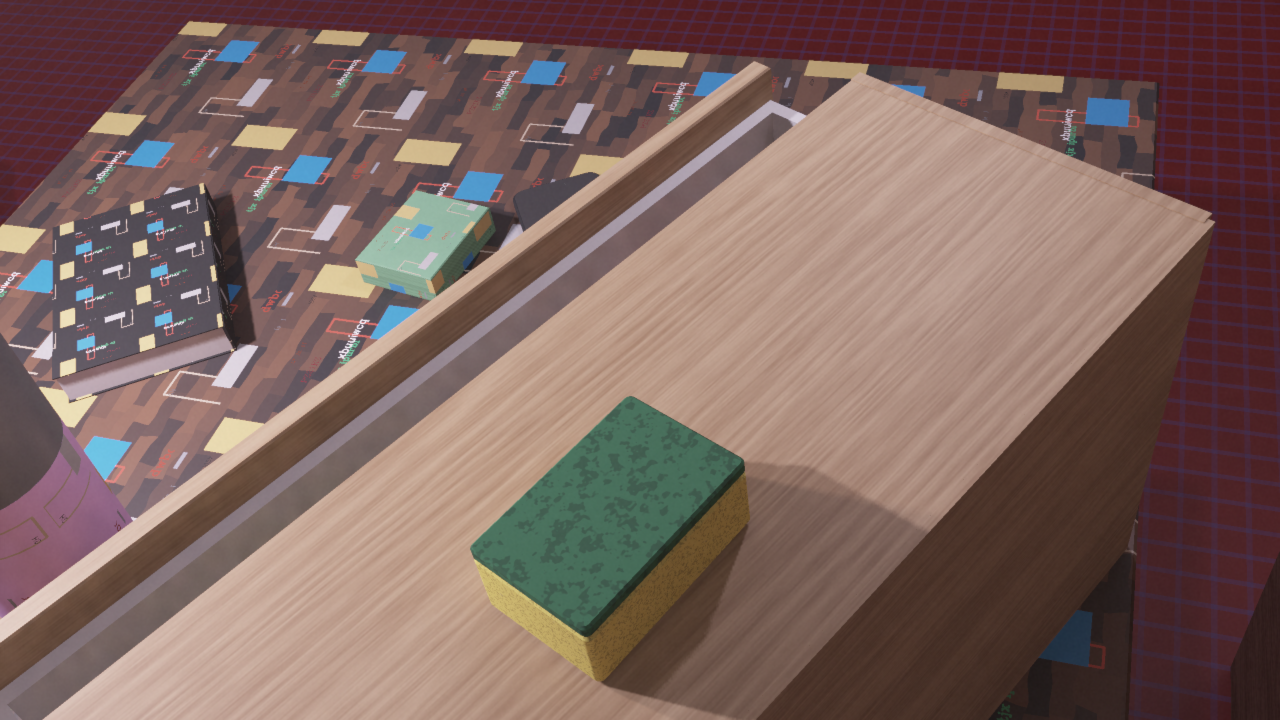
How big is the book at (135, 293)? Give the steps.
Real size: about 13.1 cm
Endpoints: (52, 318), (224, 267)
Size in pixels = sqrt((224 - 52)^2 + (318 - 267)^2) = 179 px
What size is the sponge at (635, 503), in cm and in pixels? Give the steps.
Real size: about 9.2 cm
Endpoints: (523, 627), (699, 434)
Size in pixels = sqrt((699 - 523)^2 + (627 - 434)^2) = 261 px
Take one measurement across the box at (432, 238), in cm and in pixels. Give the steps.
Real size: about 9.1 cm
Endpoints: (389, 288), (465, 202)
Size in pixels = sqrt((465 - 389)^2 + (288 - 202)^2) = 115 px
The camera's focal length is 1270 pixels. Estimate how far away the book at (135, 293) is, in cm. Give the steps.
Depth = focal length * real size / size in pixels = 1270 * 13.1 / 179 = 92.9 cm
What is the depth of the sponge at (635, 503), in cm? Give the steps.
Depth = focal length * real size / size in pixels = 1270 * 9.2 / 261 = 44.8 cm
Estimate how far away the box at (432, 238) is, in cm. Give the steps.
Depth = focal length * real size / size in pixels = 1270 * 9.1 / 115 = 100.5 cm
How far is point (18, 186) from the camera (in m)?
2.63
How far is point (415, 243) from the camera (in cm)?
95.5
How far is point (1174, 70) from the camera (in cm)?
241.4
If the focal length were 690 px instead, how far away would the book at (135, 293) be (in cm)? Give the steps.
Depth = focal length * real size / size in pixels = 690 * 13.1 / 179 = 50.5 cm
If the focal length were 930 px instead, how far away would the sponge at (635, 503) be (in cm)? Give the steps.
Depth = focal length * real size / size in pixels = 930 * 9.2 / 261 = 32.8 cm
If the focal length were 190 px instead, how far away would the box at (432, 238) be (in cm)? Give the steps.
Depth = focal length * real size / size in pixels = 190 * 9.1 / 115 = 15.0 cm
